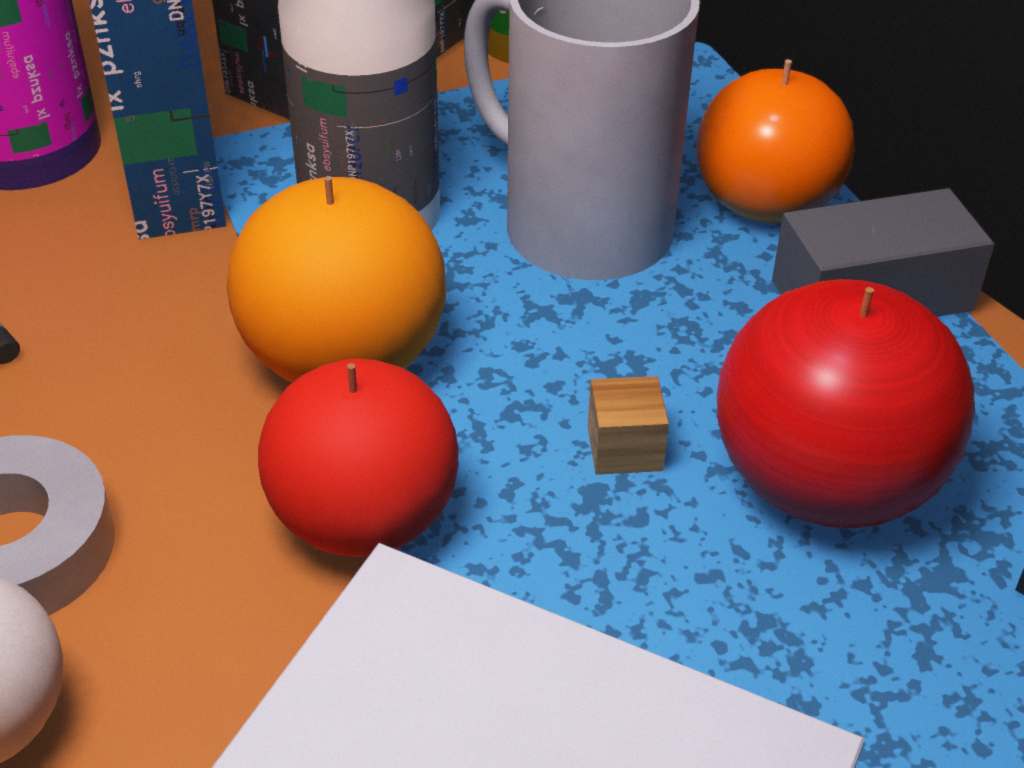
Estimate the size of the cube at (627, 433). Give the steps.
Real size ≈ 3.3 cm
Opposite edges: (625, 378), (630, 472)
Size in pixels = √((630 − 625)² + (472 − 378)²) = 94 px
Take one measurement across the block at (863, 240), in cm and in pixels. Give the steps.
Real size ≈ 8.0 cm
Opposite edges: (780, 229), (989, 259)
Size in pixels = √((989 − 780)² + (259 − 229)²) = 211 px
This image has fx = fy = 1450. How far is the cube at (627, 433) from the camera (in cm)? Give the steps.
Depth = focal length × real size ÷ size in pixels = 1450 × 3.3 ÷ 94 = 50.9 cm
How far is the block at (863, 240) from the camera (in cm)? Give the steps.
Depth = focal length × real size ÷ size in pixels = 1450 × 8.0 ÷ 211 = 55.0 cm
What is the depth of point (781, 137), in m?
0.571
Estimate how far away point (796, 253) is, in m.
0.555
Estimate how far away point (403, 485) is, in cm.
44.2
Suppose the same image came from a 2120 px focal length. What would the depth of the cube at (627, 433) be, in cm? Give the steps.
Depth = focal length × real size ÷ size in pixels = 2120 × 3.3 ÷ 94 = 74.4 cm
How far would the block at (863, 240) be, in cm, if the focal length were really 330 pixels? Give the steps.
Depth = focal length × real size ÷ size in pixels = 330 × 8.0 ÷ 211 = 12.5 cm
